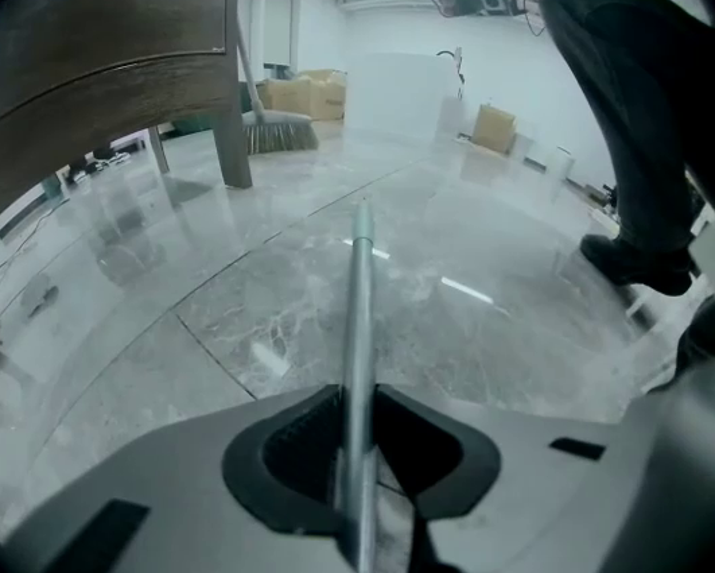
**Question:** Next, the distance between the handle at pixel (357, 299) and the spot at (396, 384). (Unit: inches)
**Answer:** That's roughly 2.4 in.

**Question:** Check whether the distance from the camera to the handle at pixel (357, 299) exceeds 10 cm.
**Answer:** Yes.

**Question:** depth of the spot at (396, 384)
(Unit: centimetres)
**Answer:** Roughly 12.0 cm.

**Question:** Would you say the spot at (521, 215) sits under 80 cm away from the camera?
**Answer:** Yes.

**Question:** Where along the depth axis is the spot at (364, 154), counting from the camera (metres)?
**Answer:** 0.574 m, roughly.

